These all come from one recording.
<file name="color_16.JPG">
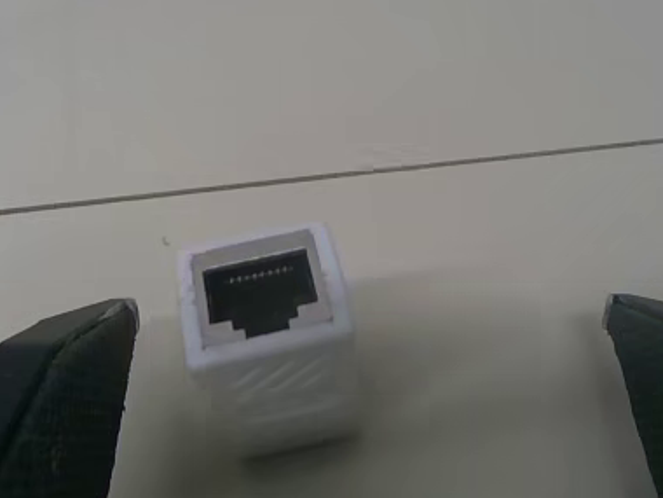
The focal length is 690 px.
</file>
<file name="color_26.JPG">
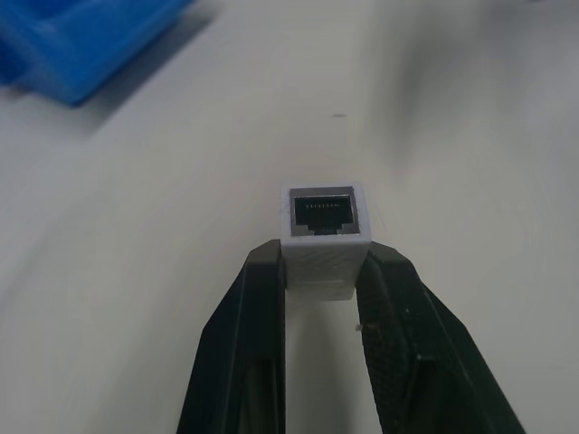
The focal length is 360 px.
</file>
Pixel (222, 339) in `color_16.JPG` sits 9 cm from the camera.
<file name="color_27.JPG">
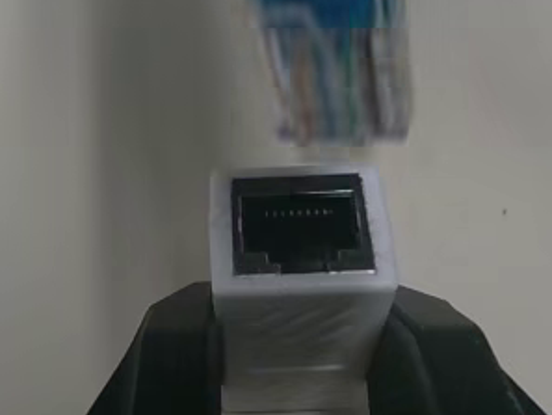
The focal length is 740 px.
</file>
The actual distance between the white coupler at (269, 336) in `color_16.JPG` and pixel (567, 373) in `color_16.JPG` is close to 5 cm.
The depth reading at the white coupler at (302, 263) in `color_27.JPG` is 8 cm.
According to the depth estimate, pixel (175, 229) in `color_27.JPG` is 12 cm from the camera.
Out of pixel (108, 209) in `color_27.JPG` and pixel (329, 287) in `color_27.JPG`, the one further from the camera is pixel (108, 209) in `color_27.JPG`.
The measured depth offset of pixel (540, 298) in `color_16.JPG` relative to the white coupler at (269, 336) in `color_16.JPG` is 3 cm.
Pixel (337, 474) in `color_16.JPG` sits 10 cm from the camera.
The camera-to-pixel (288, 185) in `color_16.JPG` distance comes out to 14 cm.
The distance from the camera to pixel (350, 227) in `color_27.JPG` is 9 cm.
